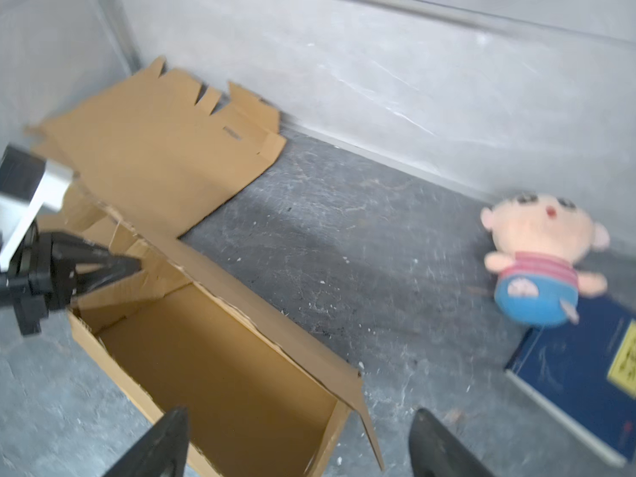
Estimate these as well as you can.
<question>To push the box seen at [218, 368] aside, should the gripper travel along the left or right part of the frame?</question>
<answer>left</answer>
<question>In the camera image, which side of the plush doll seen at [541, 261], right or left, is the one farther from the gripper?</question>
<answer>right</answer>
